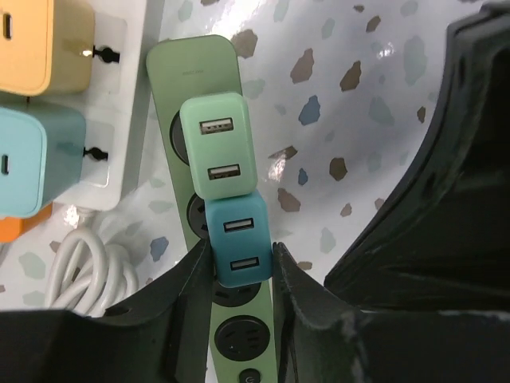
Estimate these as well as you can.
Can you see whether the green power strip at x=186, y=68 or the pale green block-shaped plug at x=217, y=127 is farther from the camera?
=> The green power strip.
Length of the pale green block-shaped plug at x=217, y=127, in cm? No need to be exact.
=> 4 centimeters.
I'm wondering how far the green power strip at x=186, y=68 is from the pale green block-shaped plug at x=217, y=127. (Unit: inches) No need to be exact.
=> 2 inches.
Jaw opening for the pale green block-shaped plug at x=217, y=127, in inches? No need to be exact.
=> 1 inch.
